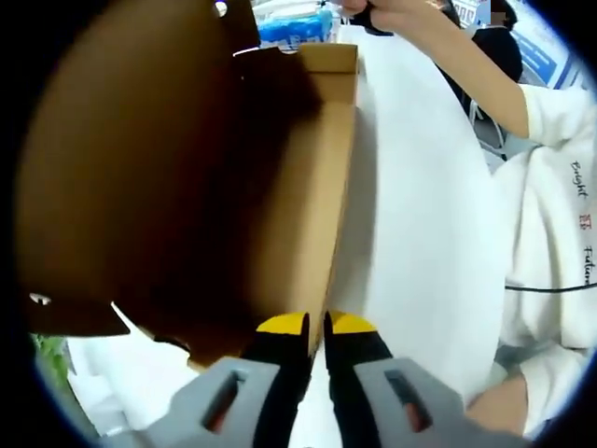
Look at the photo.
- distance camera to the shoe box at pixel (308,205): 18 centimetres.
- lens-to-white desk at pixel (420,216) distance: 17 centimetres.
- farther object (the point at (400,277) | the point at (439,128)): The point at (439,128).
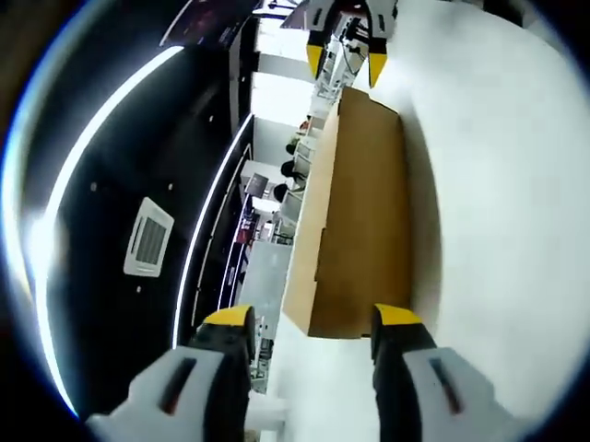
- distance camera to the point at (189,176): 292 centimetres.
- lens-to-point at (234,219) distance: 548 centimetres.
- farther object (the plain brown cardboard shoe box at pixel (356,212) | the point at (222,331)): The plain brown cardboard shoe box at pixel (356,212).
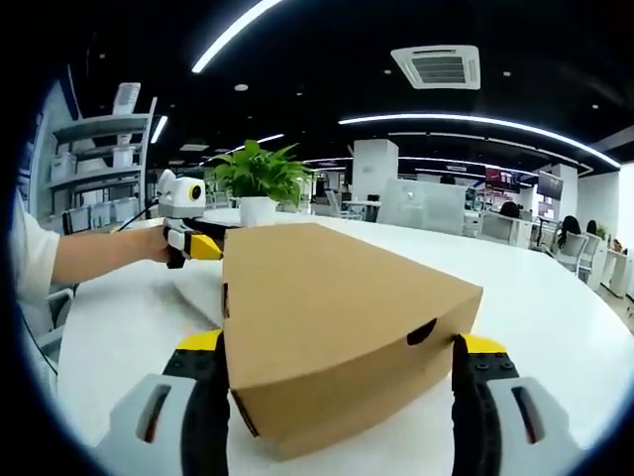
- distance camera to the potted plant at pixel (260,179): 64 centimetres.
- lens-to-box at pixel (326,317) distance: 10 centimetres.
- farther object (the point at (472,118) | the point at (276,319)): The point at (472,118).
